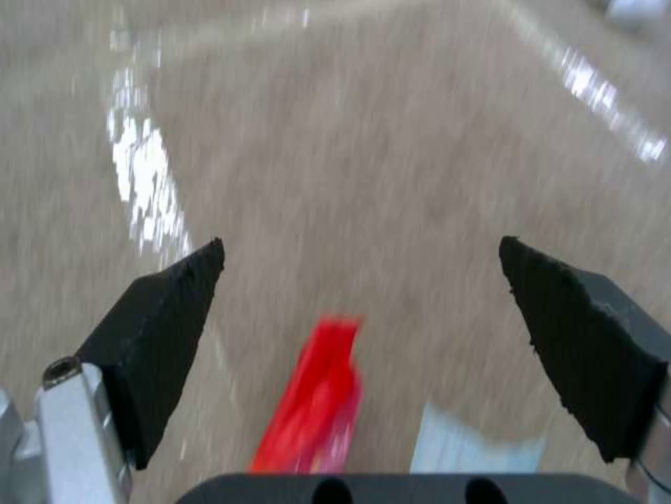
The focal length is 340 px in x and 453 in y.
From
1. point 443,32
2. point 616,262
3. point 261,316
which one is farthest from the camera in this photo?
point 443,32

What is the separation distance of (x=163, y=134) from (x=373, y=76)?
0.218 metres

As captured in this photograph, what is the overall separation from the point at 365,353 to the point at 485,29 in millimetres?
374

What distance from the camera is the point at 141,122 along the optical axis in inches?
12.23

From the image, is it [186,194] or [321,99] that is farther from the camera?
[321,99]

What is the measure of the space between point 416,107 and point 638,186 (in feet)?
0.770

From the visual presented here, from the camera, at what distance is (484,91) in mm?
386

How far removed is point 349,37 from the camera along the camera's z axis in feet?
1.310

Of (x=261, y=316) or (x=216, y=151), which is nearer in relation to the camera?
(x=261, y=316)

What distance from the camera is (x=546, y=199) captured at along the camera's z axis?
328 millimetres

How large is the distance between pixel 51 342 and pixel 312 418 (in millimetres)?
180

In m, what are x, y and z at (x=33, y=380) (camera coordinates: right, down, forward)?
(-0.190, 0.061, 0.214)

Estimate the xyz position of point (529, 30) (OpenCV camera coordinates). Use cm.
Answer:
(25.6, -21.9, 45.1)

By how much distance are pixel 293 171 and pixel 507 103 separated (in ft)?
0.826

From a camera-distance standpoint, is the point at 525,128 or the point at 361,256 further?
the point at 525,128

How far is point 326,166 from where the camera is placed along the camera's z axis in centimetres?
31.3

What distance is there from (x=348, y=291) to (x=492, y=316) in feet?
0.376

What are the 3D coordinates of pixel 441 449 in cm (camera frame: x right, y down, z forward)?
(7.0, 9.9, 22.6)

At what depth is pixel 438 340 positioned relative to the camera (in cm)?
25.7

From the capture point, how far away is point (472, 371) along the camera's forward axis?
9.79 inches

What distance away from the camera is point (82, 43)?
344 mm

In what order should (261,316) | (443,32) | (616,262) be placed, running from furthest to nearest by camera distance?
1. (443,32)
2. (616,262)
3. (261,316)

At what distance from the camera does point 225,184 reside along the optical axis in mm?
292
